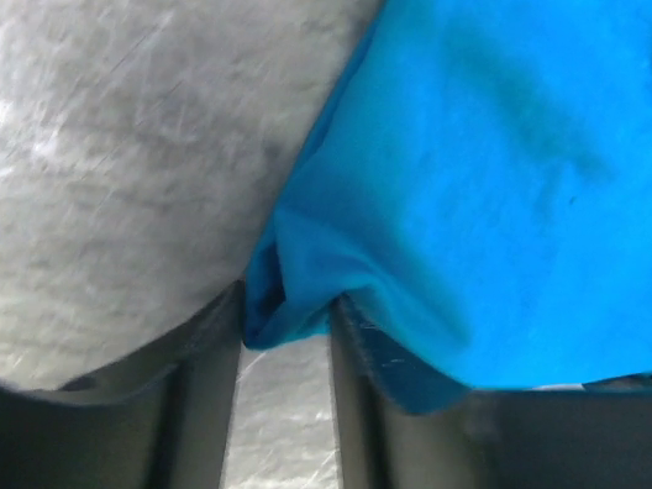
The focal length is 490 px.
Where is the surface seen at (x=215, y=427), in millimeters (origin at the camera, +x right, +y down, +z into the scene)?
(-25, 42, 110)

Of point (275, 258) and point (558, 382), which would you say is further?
point (558, 382)

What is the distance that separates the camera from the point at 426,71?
13.1 centimetres

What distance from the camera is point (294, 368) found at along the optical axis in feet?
0.58

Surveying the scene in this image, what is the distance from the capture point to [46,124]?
10.6 centimetres

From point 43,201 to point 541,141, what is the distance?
0.479 ft

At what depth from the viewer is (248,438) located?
7.37 inches

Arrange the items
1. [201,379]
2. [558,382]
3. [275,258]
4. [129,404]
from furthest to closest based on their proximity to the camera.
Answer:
[558,382], [275,258], [201,379], [129,404]

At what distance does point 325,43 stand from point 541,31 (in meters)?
0.06

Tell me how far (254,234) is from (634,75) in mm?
133

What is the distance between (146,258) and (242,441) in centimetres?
9.2

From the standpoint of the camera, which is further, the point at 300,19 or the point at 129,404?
the point at 300,19

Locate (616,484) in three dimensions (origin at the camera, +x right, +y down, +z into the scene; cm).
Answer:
(1.8, 1.5, 3.1)

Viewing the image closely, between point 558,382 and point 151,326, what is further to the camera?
point 558,382

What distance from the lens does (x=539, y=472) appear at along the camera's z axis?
31 mm

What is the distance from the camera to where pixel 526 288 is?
0.19 metres

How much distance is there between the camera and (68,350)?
13.6 cm

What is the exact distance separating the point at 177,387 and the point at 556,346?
0.18 metres

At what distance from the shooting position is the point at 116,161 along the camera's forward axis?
11.6 cm

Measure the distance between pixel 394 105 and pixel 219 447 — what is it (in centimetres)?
9.9

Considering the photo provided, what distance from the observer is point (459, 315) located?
0.17 meters

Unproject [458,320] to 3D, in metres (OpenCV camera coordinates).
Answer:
(0.047, 0.027, 0.176)

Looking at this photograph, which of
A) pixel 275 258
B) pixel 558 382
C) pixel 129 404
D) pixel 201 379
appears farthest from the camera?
pixel 558 382
